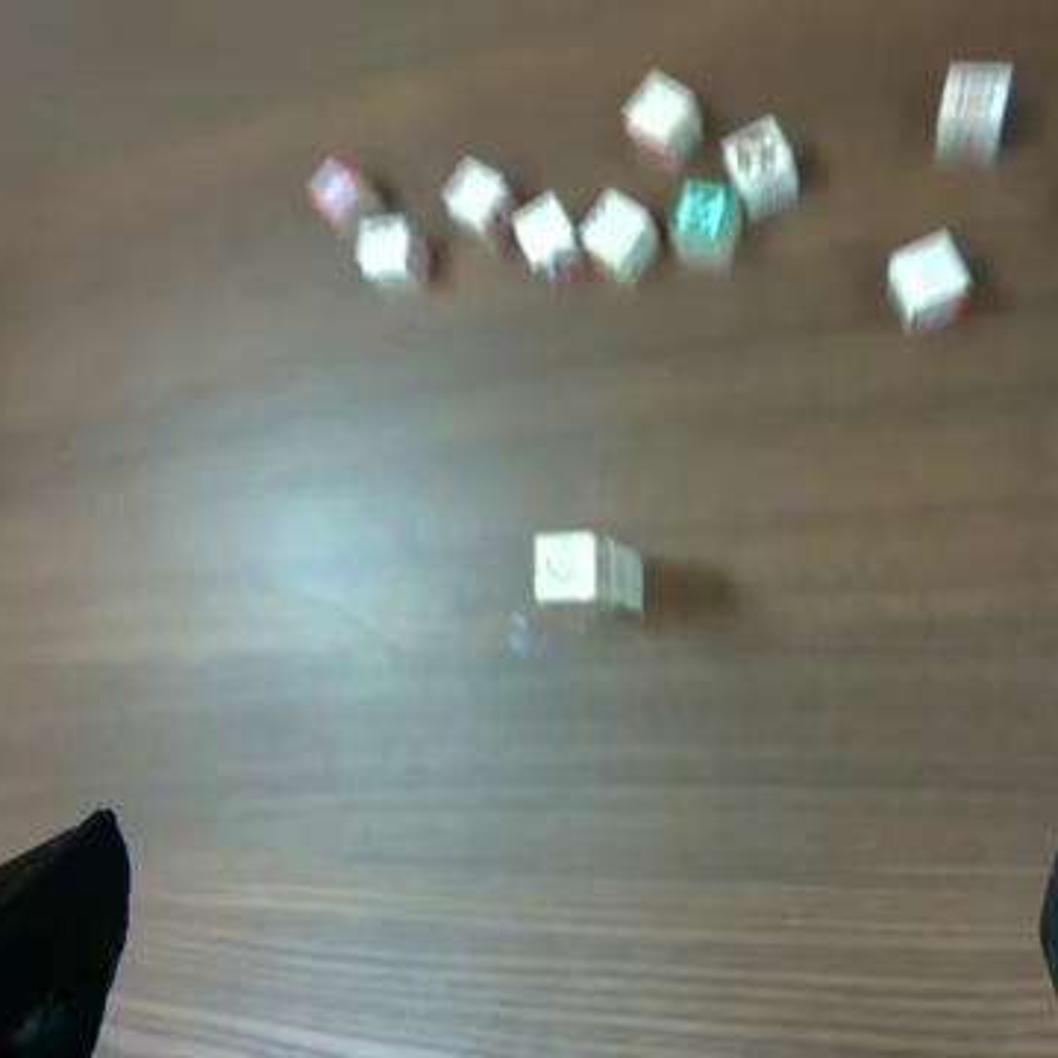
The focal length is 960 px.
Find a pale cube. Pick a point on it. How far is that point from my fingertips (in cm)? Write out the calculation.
Where the fingertips would meet: at (582, 877), depth: about 9.5 cm
Pale cube: at (759, 160), depth: about 51.6 cm
Ahead = object depth - fingertip depth = 51.6 - 9.5 = 42.1 cm
Right of the fingertips: about 9.5 cm
Down from the fingertips: about -23.4 cm
Straight-line distance = sqrt(ahead^2 + right^2 + down^2) = sqrt(42.1^2 + 9.5^2 + (-23.4)^2) = 49.1 cm
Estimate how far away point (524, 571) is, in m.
0.545
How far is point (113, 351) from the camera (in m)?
0.673
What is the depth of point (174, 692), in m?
0.604
